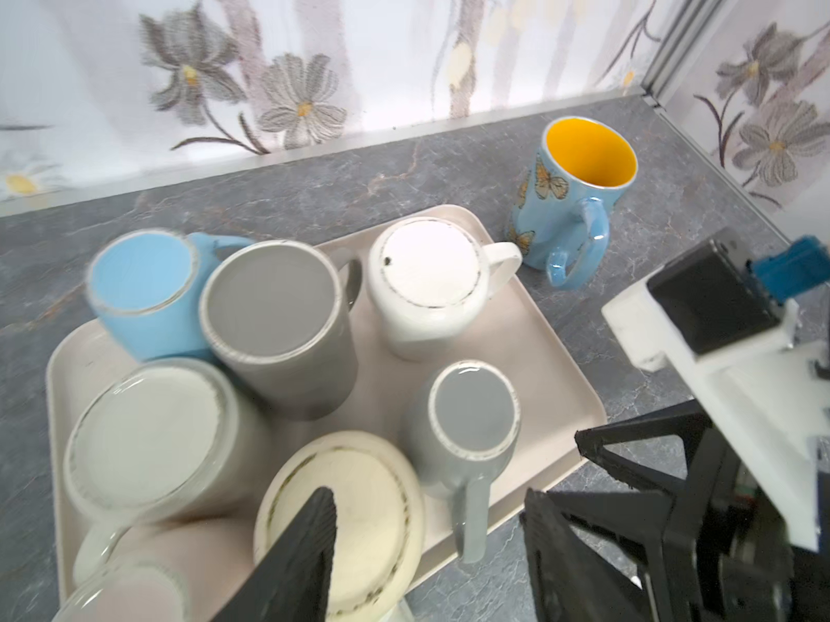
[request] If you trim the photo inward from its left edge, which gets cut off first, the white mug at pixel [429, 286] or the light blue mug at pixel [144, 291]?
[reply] the light blue mug
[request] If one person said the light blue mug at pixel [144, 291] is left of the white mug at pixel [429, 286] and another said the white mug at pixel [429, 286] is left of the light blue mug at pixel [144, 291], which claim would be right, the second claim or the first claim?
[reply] the first claim
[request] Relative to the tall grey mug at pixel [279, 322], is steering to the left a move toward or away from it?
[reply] toward
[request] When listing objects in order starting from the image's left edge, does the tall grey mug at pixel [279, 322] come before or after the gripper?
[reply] before
